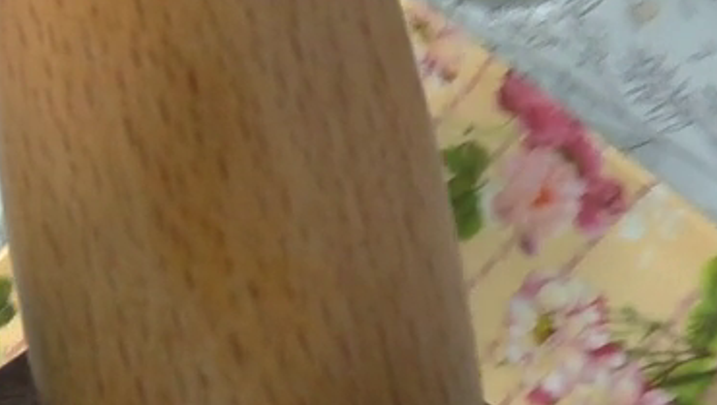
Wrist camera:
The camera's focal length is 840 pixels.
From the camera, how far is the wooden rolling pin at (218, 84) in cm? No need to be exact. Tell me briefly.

Roughly 7 centimeters from the viewpoint.

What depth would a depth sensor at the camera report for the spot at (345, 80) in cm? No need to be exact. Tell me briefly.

The spot at (345, 80) sits about 7 centimeters away.

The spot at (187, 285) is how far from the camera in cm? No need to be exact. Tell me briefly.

It's roughly 6 centimeters from the lens.

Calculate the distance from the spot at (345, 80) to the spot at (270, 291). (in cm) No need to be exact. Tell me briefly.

Estimated: 2 centimeters.

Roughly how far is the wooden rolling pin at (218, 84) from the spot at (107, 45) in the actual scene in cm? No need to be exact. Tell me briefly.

1 centimeter or so.

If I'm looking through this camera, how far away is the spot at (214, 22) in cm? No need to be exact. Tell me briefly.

Looks like 7 centimeters.

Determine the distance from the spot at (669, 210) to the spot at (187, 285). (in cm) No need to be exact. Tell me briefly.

Roughly 27 centimeters.

